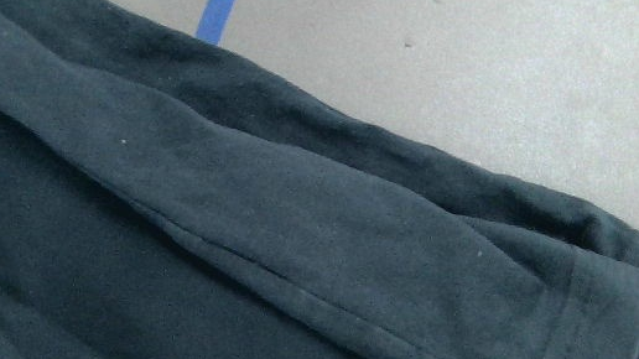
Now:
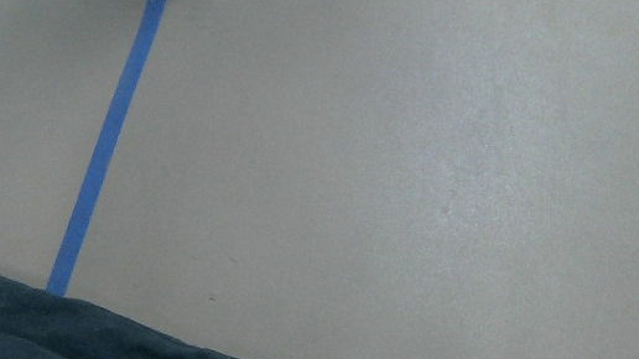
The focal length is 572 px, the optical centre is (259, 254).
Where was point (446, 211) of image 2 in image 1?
out of view
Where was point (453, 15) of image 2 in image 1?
out of view
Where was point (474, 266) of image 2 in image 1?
out of view
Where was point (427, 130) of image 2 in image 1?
out of view
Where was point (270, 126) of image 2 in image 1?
out of view
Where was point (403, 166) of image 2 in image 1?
out of view
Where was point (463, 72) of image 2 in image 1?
out of view
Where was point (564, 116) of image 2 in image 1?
out of view
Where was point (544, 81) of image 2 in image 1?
out of view
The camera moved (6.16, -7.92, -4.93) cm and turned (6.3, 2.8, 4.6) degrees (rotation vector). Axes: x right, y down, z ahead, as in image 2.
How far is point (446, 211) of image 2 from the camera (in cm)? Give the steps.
In image 1: out of view, so can't triangulate
Depth by eye ≈ 28.1 cm
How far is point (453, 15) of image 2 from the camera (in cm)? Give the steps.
In image 1: out of view, so can't triangulate
Depth by eye ≈ 30.8 cm
